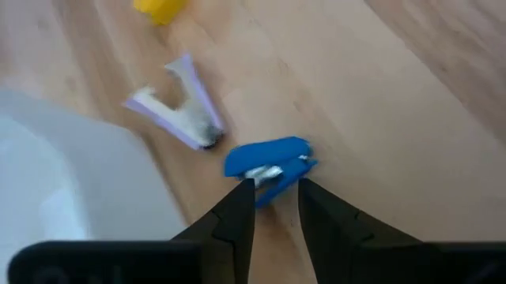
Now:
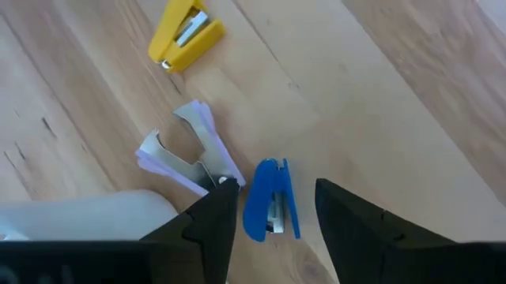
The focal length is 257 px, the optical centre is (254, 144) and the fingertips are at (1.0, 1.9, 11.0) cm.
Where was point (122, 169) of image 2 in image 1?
[114, 112]
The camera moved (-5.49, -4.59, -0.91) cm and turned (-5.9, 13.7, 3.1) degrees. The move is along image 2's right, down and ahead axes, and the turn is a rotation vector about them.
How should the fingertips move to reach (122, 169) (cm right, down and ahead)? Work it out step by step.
Same point in image 1: (114, 112)
Lens distortion: small
Corrected for the turn = (114, 112) rotated by (5.9, -13.7, -3.1) degrees = (13, 87)
Parallax in x = 13 - 122 = -109 px
Pixels from centre = 13 - 254 = -241 px
Depth = (focal length · move right - pixels from centre · move ahead) / parallax = (257 · (-5.49) - (-241) · (-0.91)) / (-109) = (-1410.93 - 219.31) / (-109) = -1630.24 / (-109) = 15.0 cm
Right of the camera = (x - centre x) · depth / focal length = (122 - 254) · 15.0 / 257 = -7.7 cm
Down from the camera = (y - centre y) · depth / focal length = (169 - 144) · 15.0 / 257 = 1.5 cm
From the fingertips = (right, down, depth) - fingertips = (-7.7, 1.5, 15.0) - (1.0, 1.9, 11.0) = (-8.7, -0.4, 4.0) cm
Between the fingers? no
